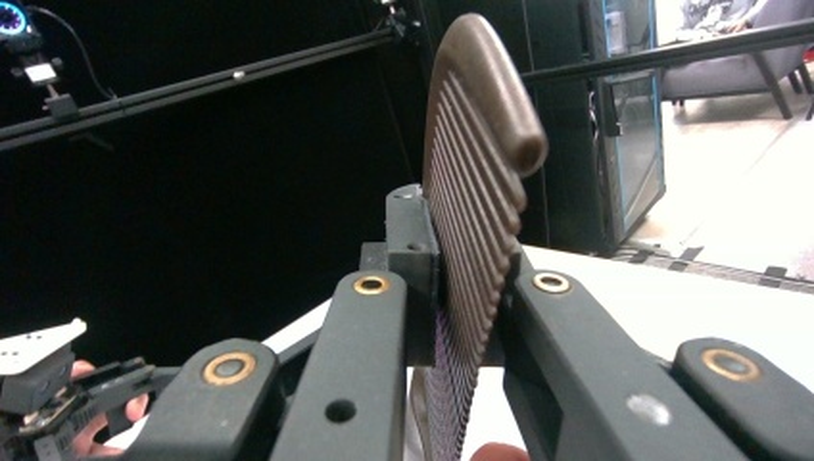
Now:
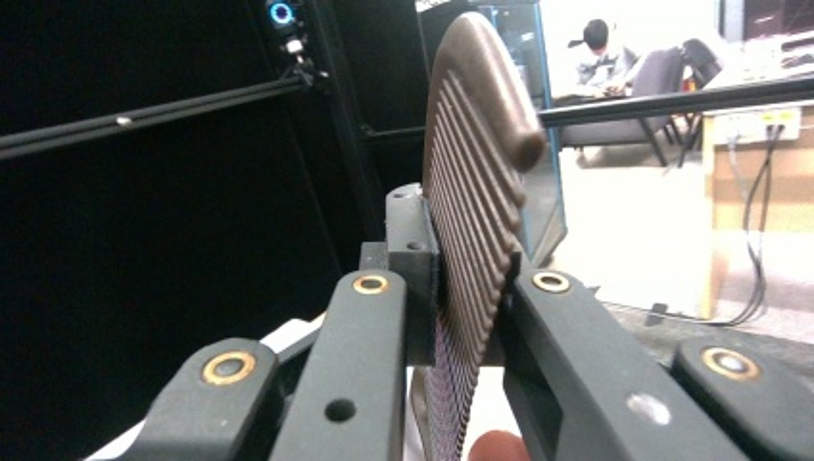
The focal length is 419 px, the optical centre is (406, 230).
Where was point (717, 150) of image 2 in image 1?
out of view
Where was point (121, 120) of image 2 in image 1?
[237, 74]
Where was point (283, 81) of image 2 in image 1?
[376, 33]
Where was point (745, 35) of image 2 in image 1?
out of view
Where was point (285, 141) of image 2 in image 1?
[377, 93]
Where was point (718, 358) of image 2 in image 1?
on the gripper
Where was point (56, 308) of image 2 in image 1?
[188, 244]
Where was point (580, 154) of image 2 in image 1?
[680, 109]
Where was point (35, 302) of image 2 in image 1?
[172, 238]
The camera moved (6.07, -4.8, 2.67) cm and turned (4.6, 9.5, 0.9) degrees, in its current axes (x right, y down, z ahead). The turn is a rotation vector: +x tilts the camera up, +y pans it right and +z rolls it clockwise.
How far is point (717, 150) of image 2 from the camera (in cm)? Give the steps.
Match in image 1: out of view, so can't triangulate
Estimated depth ≈ 118.0 cm
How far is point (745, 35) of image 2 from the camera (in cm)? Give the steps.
Match in image 1: out of view, so can't triangulate
Estimated depth ≈ 123.1 cm
